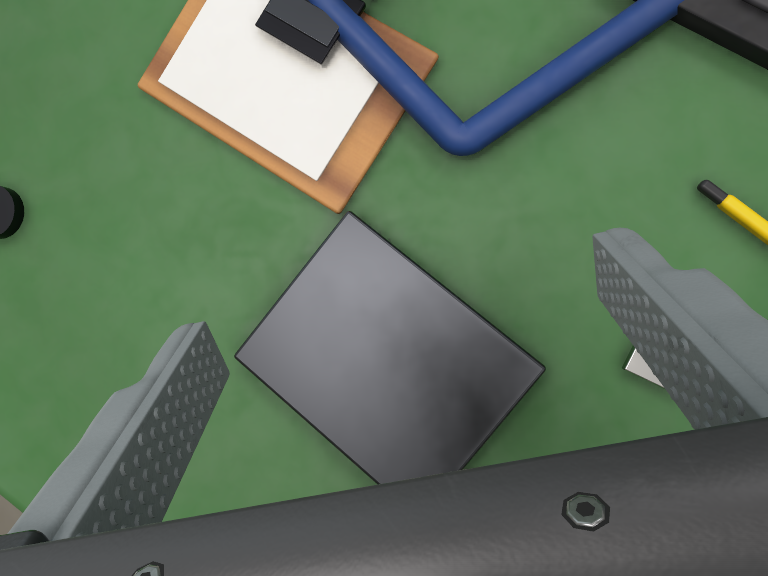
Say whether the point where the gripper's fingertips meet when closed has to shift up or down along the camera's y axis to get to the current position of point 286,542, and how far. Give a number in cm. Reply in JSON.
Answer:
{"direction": "down", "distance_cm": 2.4}

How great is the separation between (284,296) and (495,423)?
0.574 feet

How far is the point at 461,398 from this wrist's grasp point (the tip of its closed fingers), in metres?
0.23

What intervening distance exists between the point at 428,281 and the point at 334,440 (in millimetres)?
132

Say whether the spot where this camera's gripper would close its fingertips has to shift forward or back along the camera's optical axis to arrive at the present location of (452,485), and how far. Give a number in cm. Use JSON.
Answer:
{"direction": "back", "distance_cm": 9.0}

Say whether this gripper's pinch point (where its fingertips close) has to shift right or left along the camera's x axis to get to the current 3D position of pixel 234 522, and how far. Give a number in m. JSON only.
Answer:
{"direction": "left", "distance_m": 0.023}

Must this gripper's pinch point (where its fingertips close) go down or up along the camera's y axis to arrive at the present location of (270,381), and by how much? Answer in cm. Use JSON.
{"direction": "down", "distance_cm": 6.3}

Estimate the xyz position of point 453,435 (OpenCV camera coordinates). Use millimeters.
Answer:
(48, 102, 367)

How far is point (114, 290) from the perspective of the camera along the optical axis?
1.398ft

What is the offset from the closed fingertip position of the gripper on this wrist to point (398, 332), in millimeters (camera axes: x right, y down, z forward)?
(6, 26, 223)

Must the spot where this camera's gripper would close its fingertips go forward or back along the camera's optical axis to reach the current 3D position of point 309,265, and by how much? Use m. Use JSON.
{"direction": "forward", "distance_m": 0.234}

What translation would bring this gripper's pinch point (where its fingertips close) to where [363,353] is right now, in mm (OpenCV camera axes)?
(-19, 41, 226)

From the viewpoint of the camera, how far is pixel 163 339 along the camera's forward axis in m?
0.42

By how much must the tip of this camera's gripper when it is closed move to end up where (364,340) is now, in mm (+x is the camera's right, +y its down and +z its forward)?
(-18, 32, 226)

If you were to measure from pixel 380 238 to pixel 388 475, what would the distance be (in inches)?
6.61

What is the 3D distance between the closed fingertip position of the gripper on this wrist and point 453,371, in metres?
0.23

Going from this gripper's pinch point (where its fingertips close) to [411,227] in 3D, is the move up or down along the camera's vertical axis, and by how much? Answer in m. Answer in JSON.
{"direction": "up", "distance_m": 0.051}

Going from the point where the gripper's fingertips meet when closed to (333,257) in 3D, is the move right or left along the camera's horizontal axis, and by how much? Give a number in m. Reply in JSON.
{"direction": "left", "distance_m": 0.041}

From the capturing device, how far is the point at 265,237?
41.0 cm

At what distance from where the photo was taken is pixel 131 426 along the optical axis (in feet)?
0.38
